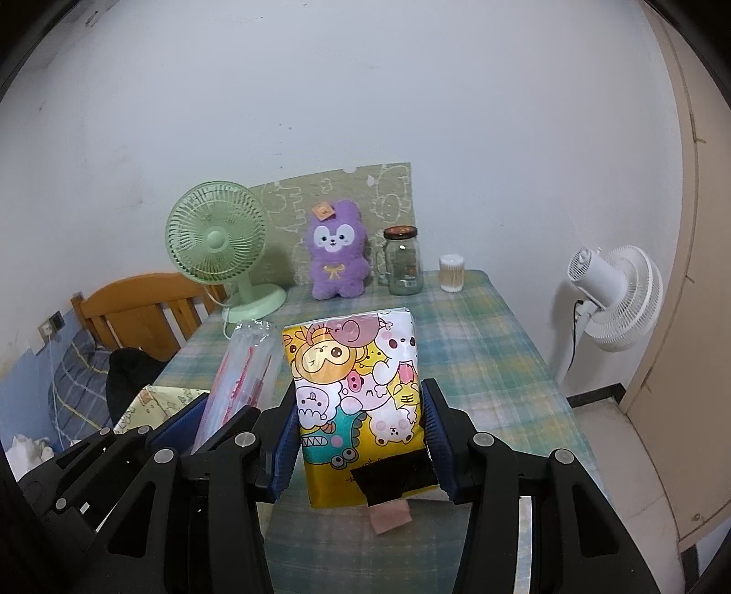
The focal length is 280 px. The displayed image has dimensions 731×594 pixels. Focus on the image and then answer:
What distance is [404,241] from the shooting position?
22.02 inches

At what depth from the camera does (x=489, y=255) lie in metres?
0.675

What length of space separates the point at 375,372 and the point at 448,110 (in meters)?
0.662

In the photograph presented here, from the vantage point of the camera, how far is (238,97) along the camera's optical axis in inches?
19.24

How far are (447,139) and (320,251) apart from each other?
1.309 feet

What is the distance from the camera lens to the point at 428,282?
2.155 ft

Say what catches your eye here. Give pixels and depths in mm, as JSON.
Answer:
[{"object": "upright cartoon tissue pack", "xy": [357, 402], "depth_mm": 97}]

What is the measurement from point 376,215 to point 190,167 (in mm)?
527

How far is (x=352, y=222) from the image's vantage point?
0.609m

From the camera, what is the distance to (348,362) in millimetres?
100

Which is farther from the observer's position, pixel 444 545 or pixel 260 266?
pixel 260 266

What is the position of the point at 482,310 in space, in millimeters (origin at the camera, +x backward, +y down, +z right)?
(-520, -9, 234)

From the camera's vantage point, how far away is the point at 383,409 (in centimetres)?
9.6

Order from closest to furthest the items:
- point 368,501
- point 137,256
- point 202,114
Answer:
1. point 368,501
2. point 202,114
3. point 137,256

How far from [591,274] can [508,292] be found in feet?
0.871

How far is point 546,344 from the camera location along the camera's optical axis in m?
0.806

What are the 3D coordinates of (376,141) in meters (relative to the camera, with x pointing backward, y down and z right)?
(-0.556, -0.395, 0.030)

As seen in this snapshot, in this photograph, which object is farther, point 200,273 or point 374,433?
point 200,273
